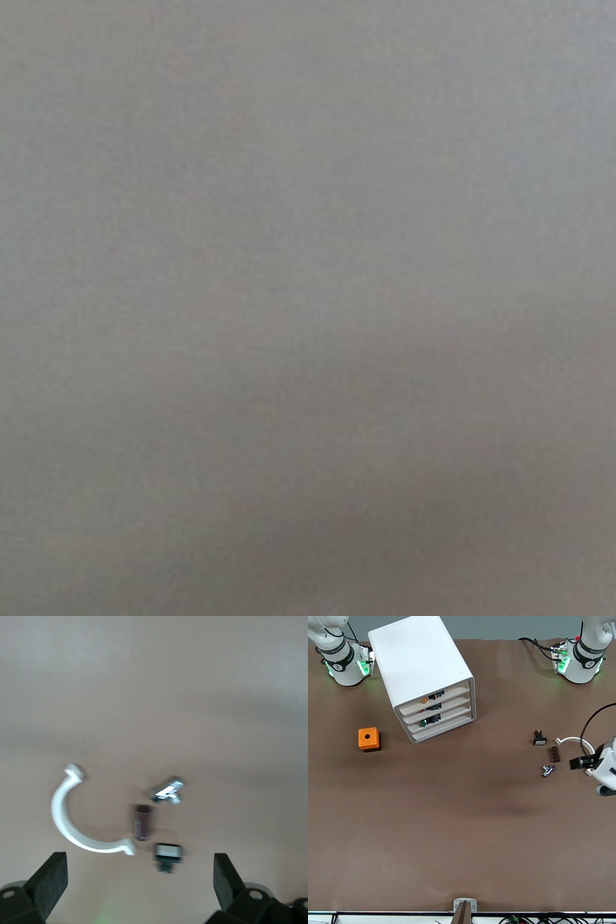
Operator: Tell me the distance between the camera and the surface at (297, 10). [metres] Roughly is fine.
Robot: Somewhere near 0.65 m.
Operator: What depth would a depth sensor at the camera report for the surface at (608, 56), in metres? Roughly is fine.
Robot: About 0.61 m.
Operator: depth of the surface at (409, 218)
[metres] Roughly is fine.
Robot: That's 0.65 m.
